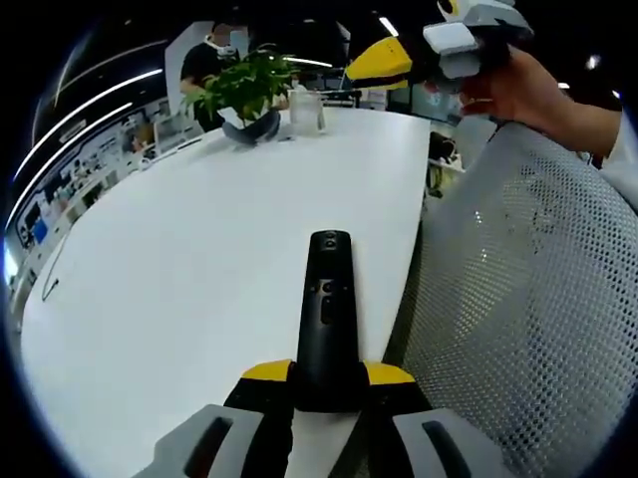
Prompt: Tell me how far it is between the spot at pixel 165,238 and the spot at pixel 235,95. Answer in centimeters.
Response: 50 cm

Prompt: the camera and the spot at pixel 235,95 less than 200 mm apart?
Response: No

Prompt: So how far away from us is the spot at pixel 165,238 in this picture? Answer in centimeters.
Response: 23 cm

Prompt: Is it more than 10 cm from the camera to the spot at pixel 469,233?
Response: Yes

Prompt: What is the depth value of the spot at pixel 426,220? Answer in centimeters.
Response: 23 cm

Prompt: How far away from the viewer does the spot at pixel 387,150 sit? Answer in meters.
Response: 0.44 m

